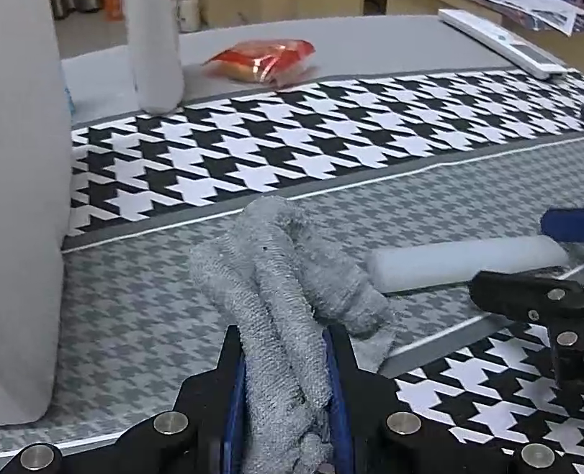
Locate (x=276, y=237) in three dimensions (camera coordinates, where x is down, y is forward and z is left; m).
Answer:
(0.000, 0.133, 0.005)

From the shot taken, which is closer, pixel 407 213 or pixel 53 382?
pixel 53 382

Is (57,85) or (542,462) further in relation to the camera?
(57,85)

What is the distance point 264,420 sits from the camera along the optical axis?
0.098 meters

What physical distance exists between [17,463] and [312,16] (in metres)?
1.304

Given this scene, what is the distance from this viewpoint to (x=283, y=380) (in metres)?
0.104

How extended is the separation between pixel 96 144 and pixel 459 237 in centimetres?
23.7

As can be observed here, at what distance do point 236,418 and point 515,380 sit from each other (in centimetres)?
13.2

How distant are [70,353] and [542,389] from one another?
0.201 meters

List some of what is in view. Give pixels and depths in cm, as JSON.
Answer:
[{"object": "grey knitted cloth", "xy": [289, 285], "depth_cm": 11.9}, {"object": "foam roll", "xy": [462, 260], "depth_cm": 19.7}]

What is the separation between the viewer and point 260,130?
0.291 meters

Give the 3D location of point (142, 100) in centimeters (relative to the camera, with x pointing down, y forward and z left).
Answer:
(-9.8, 29.4, 10.7)

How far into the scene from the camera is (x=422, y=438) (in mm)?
75

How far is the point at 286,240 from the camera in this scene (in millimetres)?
134

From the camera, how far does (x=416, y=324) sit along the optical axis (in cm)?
18.5

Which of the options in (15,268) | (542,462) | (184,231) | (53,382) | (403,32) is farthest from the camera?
(403,32)

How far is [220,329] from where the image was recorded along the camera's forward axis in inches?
7.11

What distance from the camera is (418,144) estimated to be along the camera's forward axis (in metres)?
0.285
